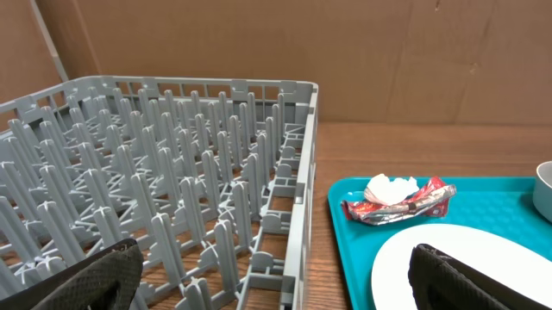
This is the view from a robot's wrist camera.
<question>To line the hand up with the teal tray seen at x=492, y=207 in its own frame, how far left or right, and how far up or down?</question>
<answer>right by 0.284 m, down by 0.149 m</answer>
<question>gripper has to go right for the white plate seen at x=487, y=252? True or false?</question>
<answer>true</answer>
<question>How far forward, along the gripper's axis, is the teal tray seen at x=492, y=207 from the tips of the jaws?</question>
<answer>roughly 0.228 m</answer>
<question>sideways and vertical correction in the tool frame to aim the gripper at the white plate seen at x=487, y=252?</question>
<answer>right by 0.214 m, down by 0.140 m</answer>
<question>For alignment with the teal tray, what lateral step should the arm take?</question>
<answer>right by 0.284 m</answer>
